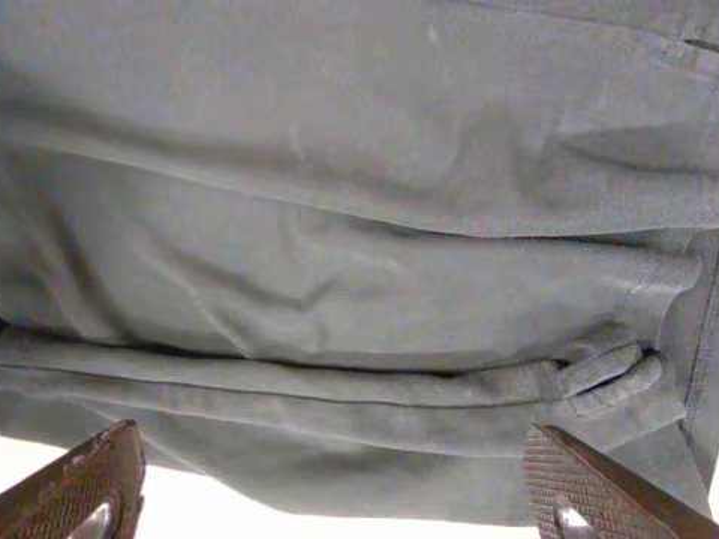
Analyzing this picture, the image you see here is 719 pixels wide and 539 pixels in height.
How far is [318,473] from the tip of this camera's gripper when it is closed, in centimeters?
20.9

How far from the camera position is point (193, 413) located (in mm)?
293

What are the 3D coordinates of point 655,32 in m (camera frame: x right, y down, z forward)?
(0.128, -0.103, 0.211)

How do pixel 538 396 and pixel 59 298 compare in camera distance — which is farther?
pixel 59 298

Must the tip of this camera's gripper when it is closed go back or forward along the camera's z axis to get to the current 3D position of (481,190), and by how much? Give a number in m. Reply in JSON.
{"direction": "forward", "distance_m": 0.142}

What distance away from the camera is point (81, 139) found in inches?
10.75

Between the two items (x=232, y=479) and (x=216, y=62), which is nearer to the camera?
(x=216, y=62)

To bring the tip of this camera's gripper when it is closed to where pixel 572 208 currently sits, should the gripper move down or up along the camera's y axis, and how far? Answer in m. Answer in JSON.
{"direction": "up", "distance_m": 0.063}

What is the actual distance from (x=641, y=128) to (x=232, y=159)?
0.649ft

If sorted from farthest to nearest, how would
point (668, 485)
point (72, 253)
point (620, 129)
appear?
1. point (72, 253)
2. point (668, 485)
3. point (620, 129)

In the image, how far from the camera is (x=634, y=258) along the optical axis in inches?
9.07

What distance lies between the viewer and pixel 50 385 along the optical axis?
0.31m

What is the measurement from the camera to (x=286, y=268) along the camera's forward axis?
264 millimetres

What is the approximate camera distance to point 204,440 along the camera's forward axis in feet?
0.97

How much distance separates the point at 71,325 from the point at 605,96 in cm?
32.3

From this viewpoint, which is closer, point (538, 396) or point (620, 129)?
point (620, 129)

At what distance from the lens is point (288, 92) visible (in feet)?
0.81

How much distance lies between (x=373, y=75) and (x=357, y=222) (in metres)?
0.07

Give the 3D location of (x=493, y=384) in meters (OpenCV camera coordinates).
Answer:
(0.069, 0.059, 0.254)

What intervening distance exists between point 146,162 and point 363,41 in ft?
0.45

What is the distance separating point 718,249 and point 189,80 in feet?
0.89

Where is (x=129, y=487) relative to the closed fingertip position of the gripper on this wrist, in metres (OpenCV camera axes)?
(-0.039, 0.005, -0.008)

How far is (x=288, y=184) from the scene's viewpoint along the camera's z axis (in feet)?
0.84

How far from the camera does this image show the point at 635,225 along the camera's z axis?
228mm

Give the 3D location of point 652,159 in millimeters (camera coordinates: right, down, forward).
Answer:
(132, -50, 221)

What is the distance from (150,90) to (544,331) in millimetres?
243

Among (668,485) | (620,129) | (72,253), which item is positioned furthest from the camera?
(72,253)
